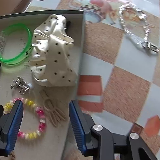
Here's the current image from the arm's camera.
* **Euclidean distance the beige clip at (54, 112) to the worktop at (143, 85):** 0.137 m
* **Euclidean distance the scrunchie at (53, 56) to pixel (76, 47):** 0.066 m
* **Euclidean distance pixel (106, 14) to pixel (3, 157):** 0.311 m
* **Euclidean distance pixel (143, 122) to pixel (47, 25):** 0.204 m
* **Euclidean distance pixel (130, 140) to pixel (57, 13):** 0.186 m
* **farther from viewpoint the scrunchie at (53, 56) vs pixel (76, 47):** pixel (76, 47)
